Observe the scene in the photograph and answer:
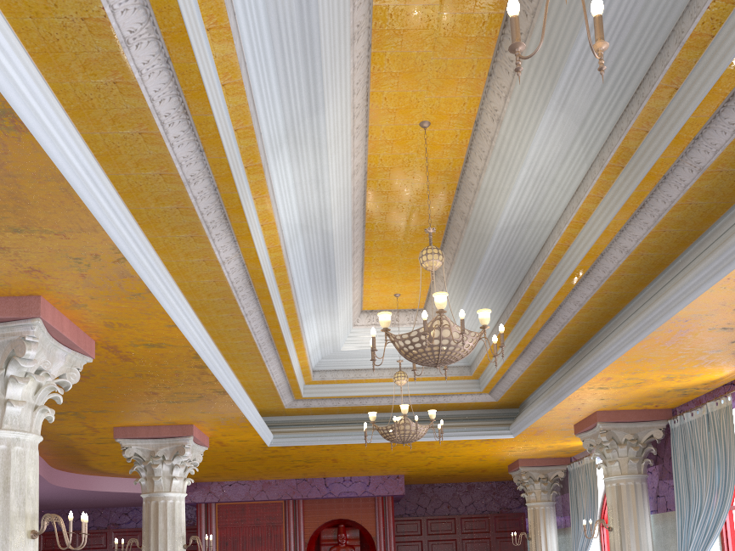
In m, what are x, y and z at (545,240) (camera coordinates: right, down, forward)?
(1.68, -0.31, 7.11)

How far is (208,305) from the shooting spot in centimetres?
704

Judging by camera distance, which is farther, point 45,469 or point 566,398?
point 45,469

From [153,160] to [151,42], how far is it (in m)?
0.95

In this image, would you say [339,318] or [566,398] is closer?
[566,398]

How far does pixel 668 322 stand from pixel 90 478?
11.7 meters

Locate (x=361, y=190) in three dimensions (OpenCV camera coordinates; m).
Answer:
(-0.05, -0.78, 7.42)

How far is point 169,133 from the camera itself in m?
4.53

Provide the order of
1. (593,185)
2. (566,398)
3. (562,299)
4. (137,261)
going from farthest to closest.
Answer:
1. (566,398)
2. (562,299)
3. (593,185)
4. (137,261)

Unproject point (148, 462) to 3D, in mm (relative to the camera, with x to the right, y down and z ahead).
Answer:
(-2940, 2445, 9502)

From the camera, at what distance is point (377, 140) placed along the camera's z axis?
6.78 meters

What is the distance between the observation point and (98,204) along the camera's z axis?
13.4ft

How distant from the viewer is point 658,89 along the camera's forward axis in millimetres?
4800

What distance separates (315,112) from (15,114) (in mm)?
2507

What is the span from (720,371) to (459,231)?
324 cm

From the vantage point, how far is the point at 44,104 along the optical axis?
3.41 metres

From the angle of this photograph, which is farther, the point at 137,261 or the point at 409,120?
the point at 409,120

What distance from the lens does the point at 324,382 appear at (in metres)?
11.2

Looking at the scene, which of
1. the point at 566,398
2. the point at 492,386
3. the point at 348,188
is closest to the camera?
the point at 348,188

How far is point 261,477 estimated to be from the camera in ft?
50.5

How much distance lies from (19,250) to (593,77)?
3777 mm

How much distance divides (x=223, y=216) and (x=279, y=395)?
5411 millimetres

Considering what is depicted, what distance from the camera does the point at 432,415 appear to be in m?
9.55
